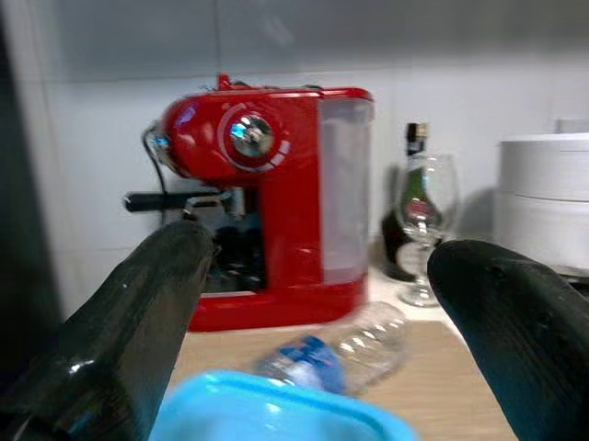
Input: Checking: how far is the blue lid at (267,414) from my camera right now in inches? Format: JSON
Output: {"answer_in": 7.4}
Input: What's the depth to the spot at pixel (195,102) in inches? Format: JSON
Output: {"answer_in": 15.4}
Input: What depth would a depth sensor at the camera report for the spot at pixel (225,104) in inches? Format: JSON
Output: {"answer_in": 15.2}
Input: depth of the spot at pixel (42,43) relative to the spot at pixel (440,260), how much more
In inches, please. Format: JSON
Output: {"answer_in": 18.5}
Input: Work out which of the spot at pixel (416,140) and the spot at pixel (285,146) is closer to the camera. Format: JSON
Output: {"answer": "spot at pixel (285,146)"}
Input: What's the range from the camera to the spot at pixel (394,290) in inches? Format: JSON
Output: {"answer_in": 20.7}
